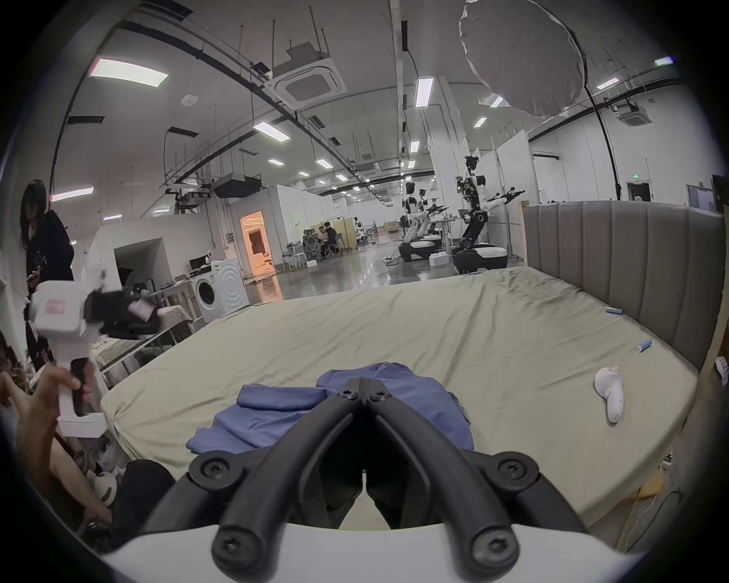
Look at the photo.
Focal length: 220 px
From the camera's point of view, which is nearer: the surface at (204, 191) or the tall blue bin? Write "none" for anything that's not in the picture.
none
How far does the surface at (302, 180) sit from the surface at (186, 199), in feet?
14.9 feet
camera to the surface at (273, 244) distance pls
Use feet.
23.8 feet
